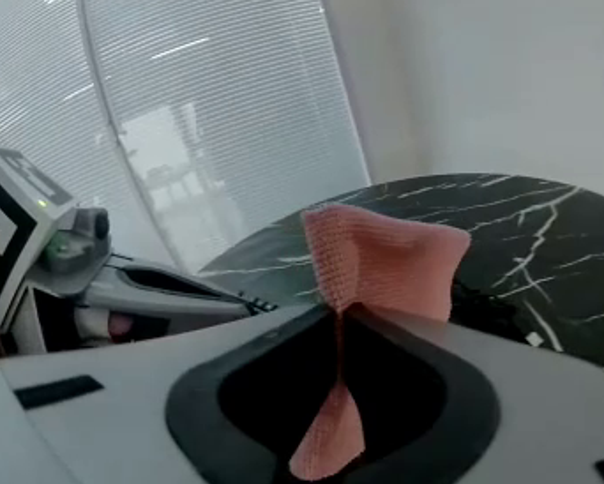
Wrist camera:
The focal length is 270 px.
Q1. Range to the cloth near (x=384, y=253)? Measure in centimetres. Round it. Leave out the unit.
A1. 11

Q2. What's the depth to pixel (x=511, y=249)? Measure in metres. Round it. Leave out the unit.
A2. 0.29

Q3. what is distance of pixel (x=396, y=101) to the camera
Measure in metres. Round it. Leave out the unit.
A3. 1.10

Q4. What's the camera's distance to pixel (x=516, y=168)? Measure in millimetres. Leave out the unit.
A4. 687

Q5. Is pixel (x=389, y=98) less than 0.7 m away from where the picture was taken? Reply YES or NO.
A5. NO

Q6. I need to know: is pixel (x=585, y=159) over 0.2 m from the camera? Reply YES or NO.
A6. YES

